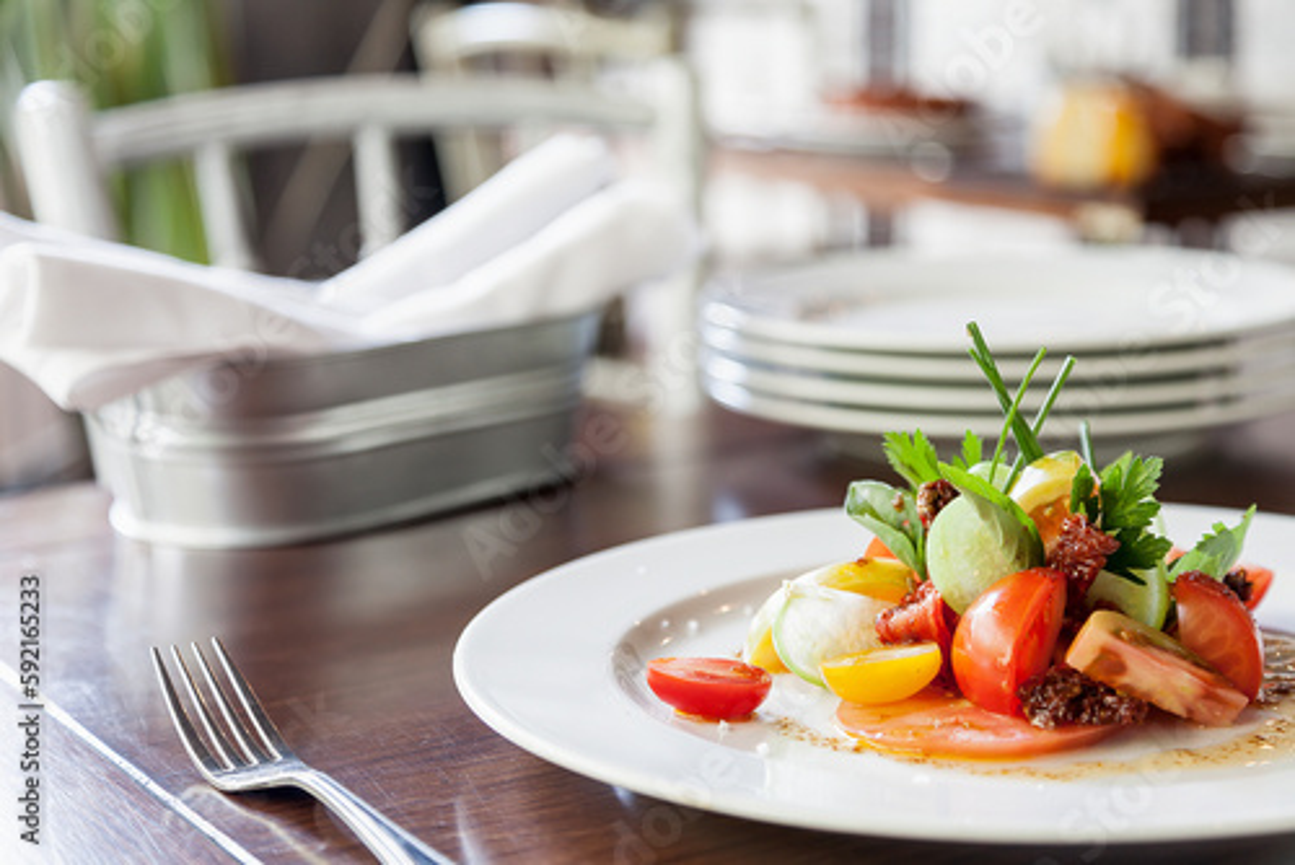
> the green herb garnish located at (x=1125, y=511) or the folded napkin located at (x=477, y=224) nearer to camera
green herb garnish
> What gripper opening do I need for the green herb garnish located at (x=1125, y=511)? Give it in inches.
1.2
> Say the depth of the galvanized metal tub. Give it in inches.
43.4
